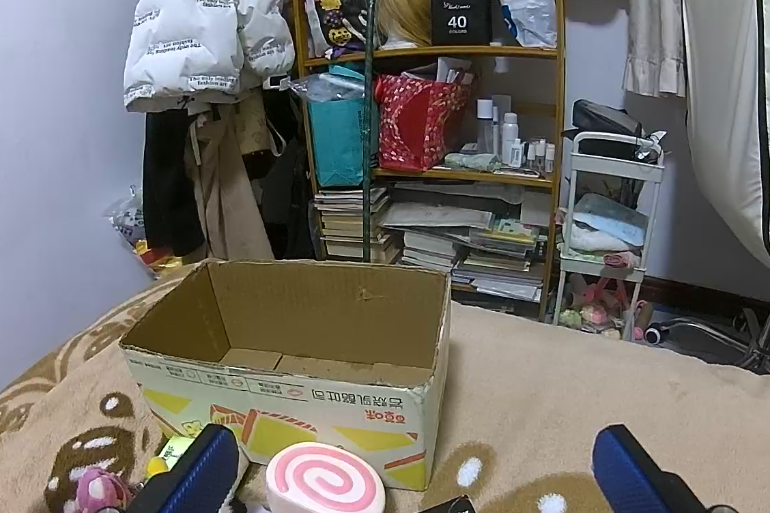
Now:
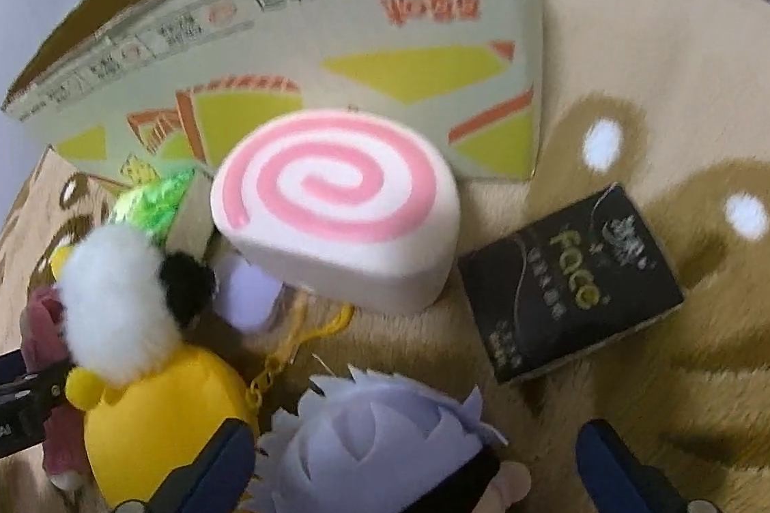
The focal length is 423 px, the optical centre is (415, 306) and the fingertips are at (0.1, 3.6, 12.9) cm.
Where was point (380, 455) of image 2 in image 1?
out of view
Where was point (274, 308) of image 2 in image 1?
out of view
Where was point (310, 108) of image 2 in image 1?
[320, 441]
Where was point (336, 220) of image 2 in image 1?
[328, 498]
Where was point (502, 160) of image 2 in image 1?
[410, 480]
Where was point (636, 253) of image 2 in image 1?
out of view
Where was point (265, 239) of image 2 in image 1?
[294, 499]
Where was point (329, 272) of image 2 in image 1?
out of view
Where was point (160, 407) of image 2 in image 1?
out of view
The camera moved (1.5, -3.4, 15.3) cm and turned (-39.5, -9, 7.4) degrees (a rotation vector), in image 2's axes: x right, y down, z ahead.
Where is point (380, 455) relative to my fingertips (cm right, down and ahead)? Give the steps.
Match in image 1: out of view, so can't triangulate
Depth ≈ 10.1 cm
Right of the camera ≈ -0.9 cm
Down from the camera ≈ 3.7 cm
Offset = (right, down, depth) − fingertips = (-0.9, 3.7, 10.1) − (0.1, 3.6, 12.9) = (-1.0, 0.1, -2.8) cm
Between the fingers? maybe
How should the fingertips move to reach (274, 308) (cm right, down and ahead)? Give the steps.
Match in image 1: out of view, so can't triangulate
Depth ≈ 16.3 cm
Right of the camera ≈ -5.7 cm
Down from the camera ≈ 0.1 cm
Offset = (right, down, depth) − fingertips = (-5.7, 0.1, 16.3) − (0.1, 3.6, 12.9) = (-5.8, -3.5, 3.4) cm
Between the fingers? no
